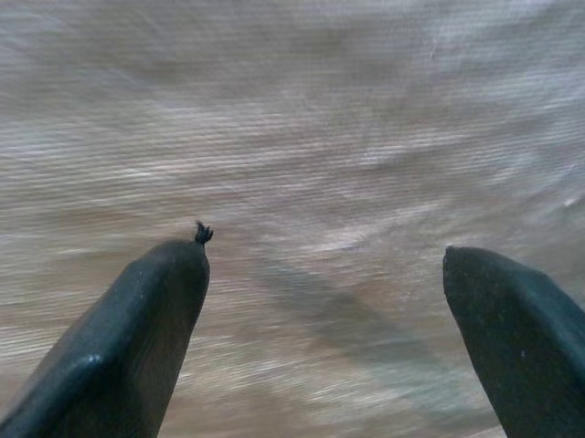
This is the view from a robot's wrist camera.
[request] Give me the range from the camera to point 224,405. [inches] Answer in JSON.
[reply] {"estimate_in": 6.8}
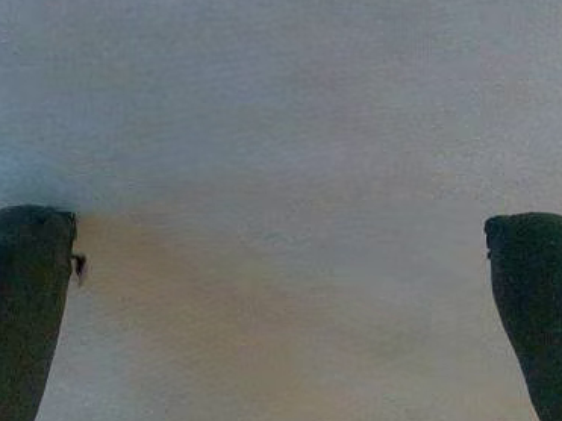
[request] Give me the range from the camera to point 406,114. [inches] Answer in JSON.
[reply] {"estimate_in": 4.2}
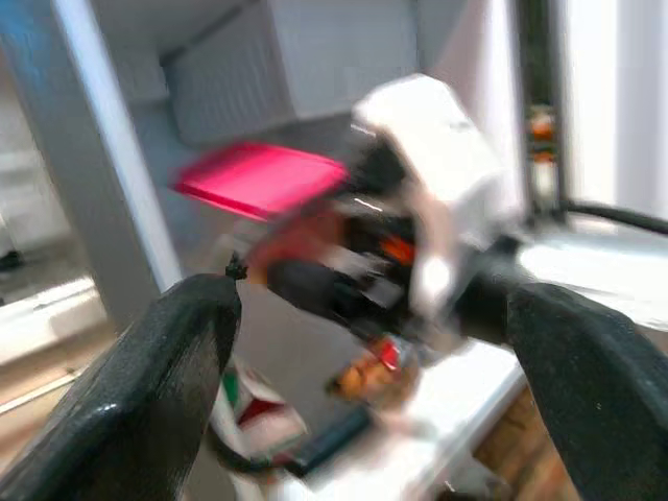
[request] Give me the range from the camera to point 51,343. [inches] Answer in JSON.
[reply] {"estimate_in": 21.0}
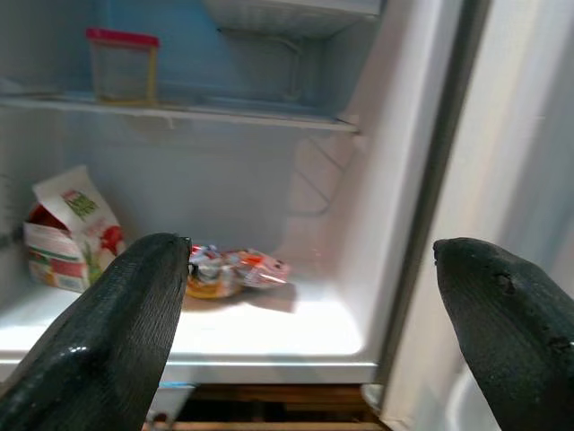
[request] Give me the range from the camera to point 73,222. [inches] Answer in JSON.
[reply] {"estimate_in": 13.8}
